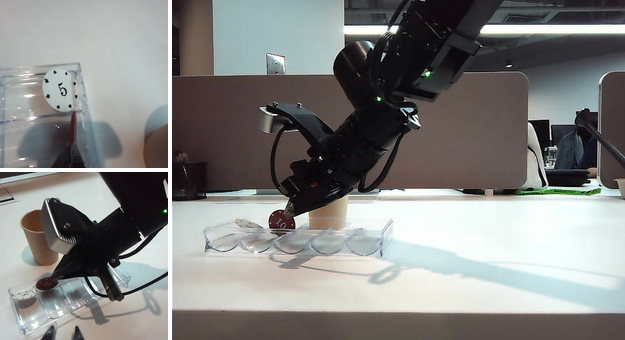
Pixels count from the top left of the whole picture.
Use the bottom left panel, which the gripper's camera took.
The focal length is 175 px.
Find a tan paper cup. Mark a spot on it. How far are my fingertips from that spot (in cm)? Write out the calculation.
Where the fingertips would meet: pixel (64, 333), depth ≈ 9.5 cm
Tan paper cup: pixel (37, 239), depth ≈ 30.2 cm
Forward = object depth - fingertip depth = 30.2 - 9.5 = 20.7 cm
Right of the fingertips ≈ -6.6 cm
Down from the fingertips ≈ -7.8 cm
Straight-line distance = √(forward² + right² + down²) = √(20.7² + (-6.6)² + (-7.8)²) = 23.1 cm
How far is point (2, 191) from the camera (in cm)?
58.3
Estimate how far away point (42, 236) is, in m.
0.296
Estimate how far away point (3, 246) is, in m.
0.397
